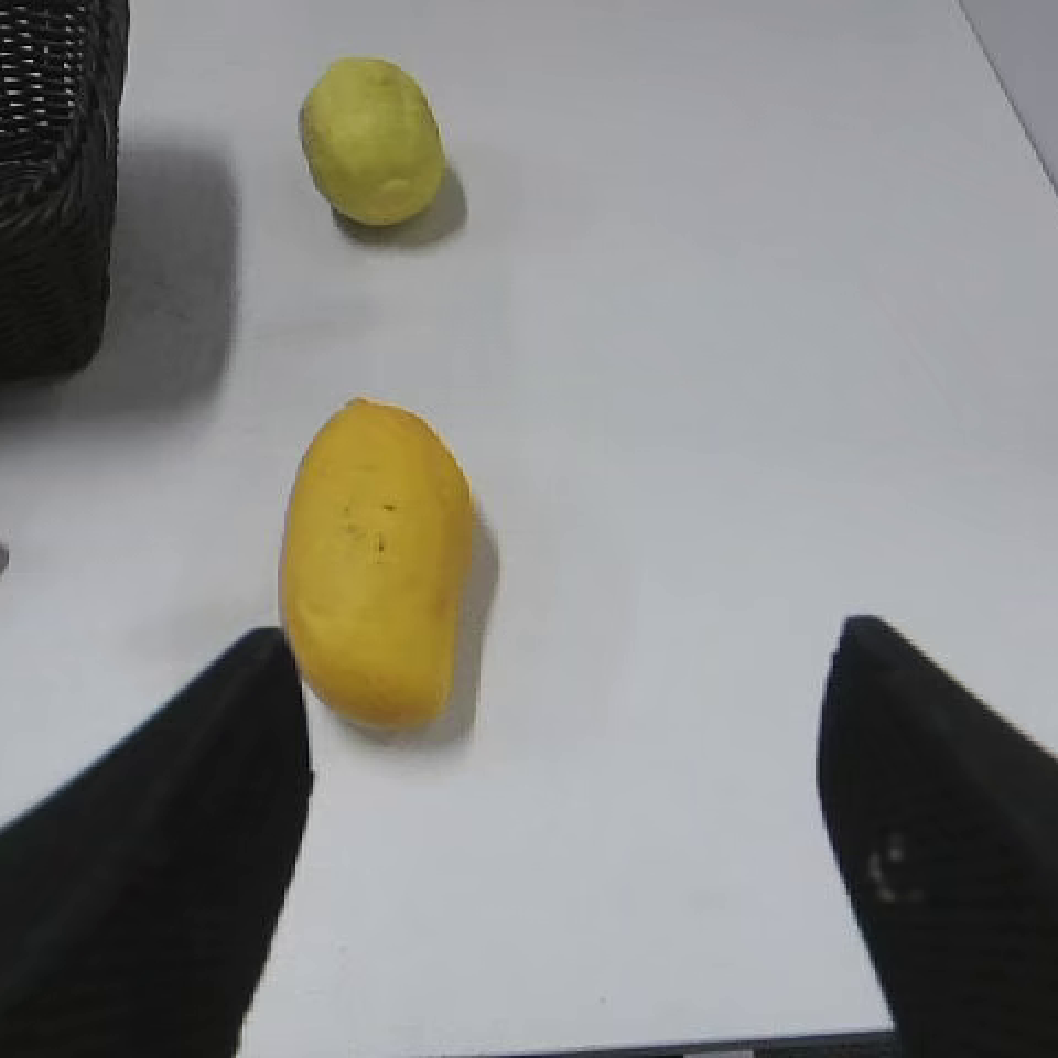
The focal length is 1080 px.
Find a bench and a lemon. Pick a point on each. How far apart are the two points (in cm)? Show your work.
Bench: at (754, 331), depth ≈ 43.2 cm
Lemon: at (373, 139), depth ≈ 43.2 cm
Gap across the image ≈ 17.0 cm
Depth gap = 43.2 − 43.2 = 0.0 cm
Distance = √(gap across the image² + depth gap²) = √(17.0² + 0.0²) = 17.0 cm
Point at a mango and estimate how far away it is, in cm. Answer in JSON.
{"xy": [378, 563], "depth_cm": 31.0}
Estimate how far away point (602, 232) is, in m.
0.467
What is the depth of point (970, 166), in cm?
49.6
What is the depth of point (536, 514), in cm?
37.8
